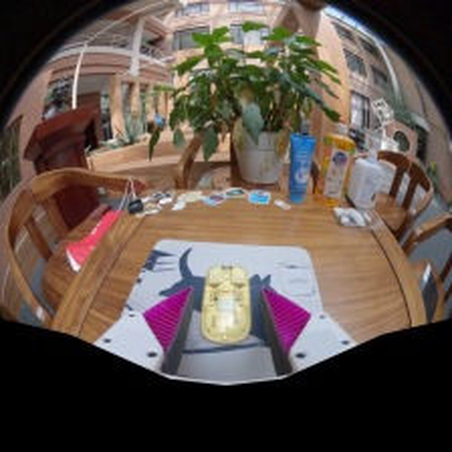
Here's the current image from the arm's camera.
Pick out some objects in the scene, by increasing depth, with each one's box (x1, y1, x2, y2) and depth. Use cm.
- orange liquid bottle: [315, 119, 355, 208]; 29.5 cm
- white plastic bottle: [347, 149, 383, 208]; 32.1 cm
- blue tube: [289, 133, 315, 204]; 32.7 cm
- black binder clip: [127, 200, 143, 214]; 37.9 cm
- red paper bag: [67, 210, 123, 270]; 41.7 cm
- sticker: [204, 192, 226, 206]; 42.5 cm
- sticker: [248, 190, 270, 204]; 42.6 cm
- sticker: [178, 192, 204, 202]; 44.1 cm
- sticker: [224, 188, 246, 200]; 45.2 cm
- wooden chair: [176, 133, 321, 194]; 95.2 cm

